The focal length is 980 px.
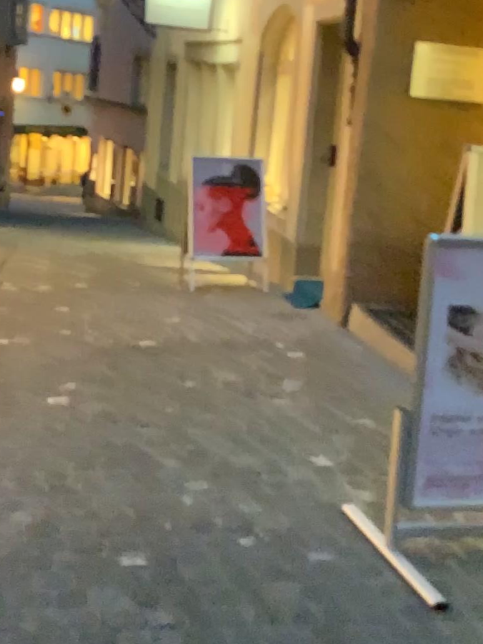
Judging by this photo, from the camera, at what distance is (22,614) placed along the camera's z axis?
8.47ft

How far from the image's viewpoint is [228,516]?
130 inches

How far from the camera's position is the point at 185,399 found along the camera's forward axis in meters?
4.55

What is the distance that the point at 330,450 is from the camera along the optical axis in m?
4.00

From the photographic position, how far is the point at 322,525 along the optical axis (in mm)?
3281

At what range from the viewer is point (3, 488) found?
3397 mm

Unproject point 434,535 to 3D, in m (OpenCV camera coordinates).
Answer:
(0.62, 0.69, 3.20)

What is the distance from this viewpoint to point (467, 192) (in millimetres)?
4846

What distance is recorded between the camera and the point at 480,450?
315 cm

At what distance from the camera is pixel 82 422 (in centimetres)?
414
